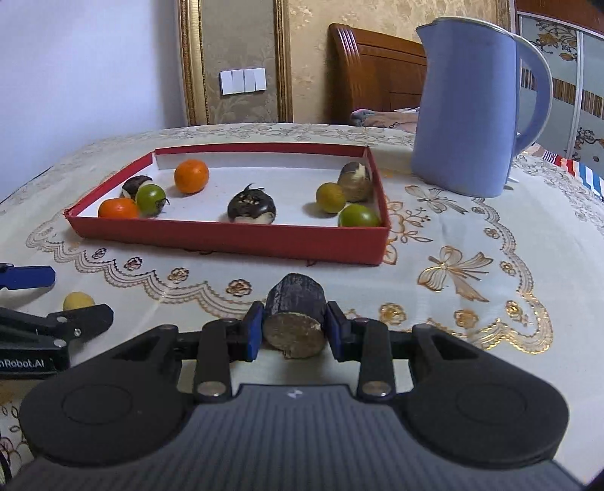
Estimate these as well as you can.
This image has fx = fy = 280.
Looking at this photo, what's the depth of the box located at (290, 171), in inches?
Around 13.7 inches.
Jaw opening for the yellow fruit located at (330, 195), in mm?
Around 27 millimeters.
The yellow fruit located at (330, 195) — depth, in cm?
Around 25.0 centimeters.
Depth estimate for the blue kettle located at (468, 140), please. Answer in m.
Around 0.276 meters.
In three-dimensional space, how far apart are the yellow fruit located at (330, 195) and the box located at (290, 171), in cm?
Around 11.4 centimeters.
